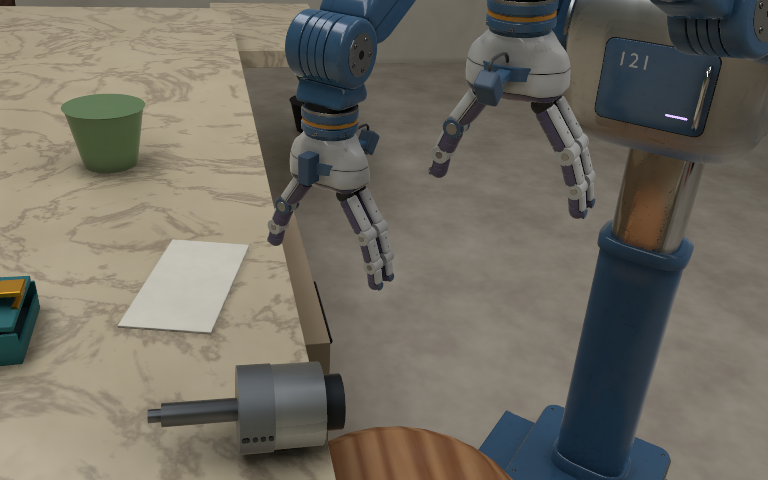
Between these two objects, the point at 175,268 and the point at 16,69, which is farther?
the point at 16,69

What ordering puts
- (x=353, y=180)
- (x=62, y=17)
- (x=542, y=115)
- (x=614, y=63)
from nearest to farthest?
(x=542, y=115), (x=353, y=180), (x=614, y=63), (x=62, y=17)

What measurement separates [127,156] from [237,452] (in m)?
0.887

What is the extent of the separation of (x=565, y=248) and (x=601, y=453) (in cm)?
170.0

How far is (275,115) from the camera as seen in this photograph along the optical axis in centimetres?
457.0

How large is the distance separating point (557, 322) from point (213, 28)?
1.699 meters

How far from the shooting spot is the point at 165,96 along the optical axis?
6.678 feet

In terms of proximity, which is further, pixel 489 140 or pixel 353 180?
pixel 489 140

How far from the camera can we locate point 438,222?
3.397 m

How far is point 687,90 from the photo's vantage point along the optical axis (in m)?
1.023

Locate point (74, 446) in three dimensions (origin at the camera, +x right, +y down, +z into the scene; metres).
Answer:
(-0.369, 0.246, 0.875)

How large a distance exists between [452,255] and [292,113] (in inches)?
75.96

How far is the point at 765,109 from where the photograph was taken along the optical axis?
3.381ft

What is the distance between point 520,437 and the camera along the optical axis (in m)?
1.891

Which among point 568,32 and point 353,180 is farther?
point 568,32

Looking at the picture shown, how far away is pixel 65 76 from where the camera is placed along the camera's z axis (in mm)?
2145

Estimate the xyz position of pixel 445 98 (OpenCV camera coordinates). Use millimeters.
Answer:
(425, -979, 5070)

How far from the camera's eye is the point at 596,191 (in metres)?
3.810

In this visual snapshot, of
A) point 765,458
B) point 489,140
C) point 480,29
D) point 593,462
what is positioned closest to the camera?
point 593,462

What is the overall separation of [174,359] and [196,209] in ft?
1.559

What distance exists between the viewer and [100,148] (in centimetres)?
152.0

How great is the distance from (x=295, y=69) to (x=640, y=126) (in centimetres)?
58.4

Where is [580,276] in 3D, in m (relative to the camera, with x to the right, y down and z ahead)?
(0.813, 0.151, 3.034)
